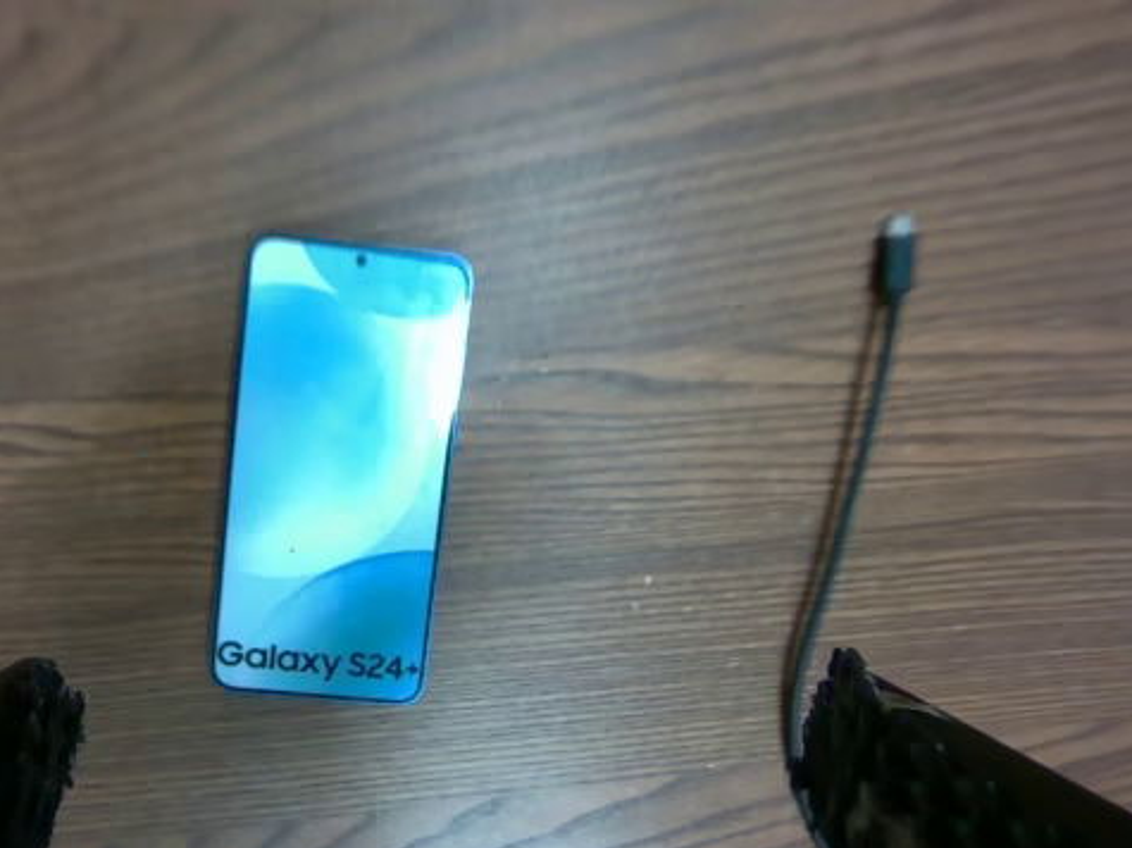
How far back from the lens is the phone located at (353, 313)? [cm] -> 25.8 centimetres
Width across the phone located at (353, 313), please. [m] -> 0.072 metres
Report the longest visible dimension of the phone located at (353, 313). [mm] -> 156 millimetres
